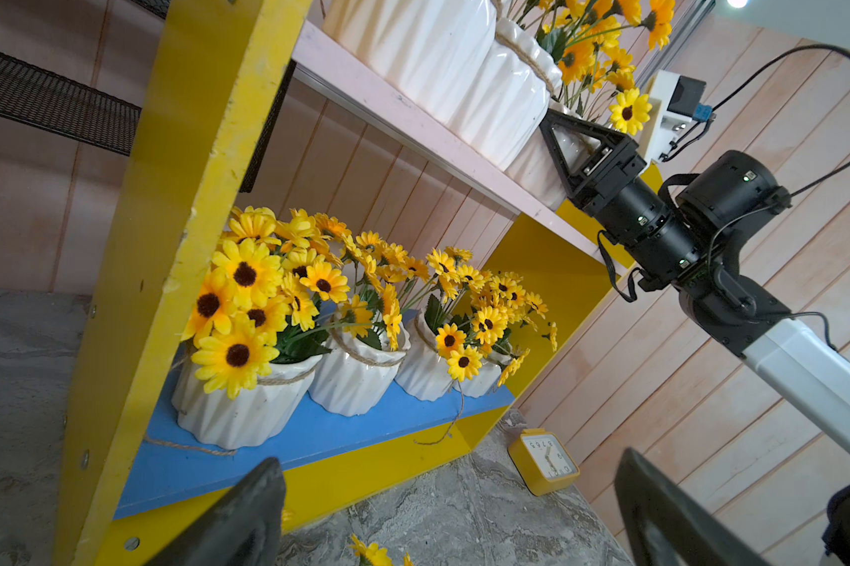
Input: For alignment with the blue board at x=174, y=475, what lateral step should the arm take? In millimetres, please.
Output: Maybe 182 mm left.
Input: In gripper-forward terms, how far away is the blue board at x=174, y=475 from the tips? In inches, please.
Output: Close to 3.1 in.
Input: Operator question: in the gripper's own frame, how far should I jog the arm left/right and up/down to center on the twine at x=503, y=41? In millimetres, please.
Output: Move 37 mm right and 119 mm up.
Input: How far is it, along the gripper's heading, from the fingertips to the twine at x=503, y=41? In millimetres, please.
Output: 214 mm in the pointing direction.
